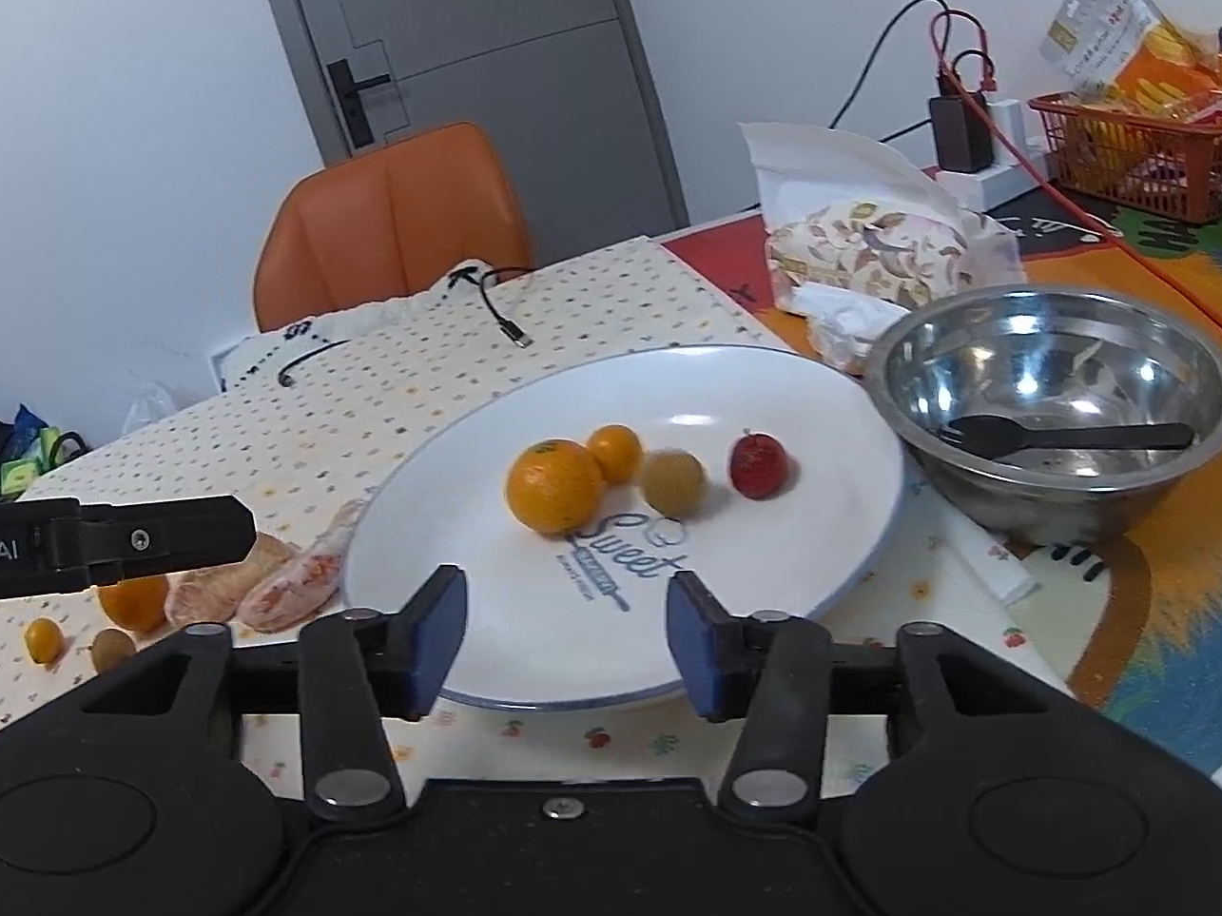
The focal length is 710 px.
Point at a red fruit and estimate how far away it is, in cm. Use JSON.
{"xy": [759, 464], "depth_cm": 26.3}
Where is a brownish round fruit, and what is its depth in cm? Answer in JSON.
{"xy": [674, 482], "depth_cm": 27.1}
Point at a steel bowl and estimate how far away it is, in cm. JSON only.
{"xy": [1057, 356], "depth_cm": 24.1}
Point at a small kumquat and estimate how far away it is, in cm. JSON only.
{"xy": [614, 452], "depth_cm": 29.7}
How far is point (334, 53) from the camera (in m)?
1.560
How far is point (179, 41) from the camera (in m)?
1.445
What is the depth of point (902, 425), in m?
0.213
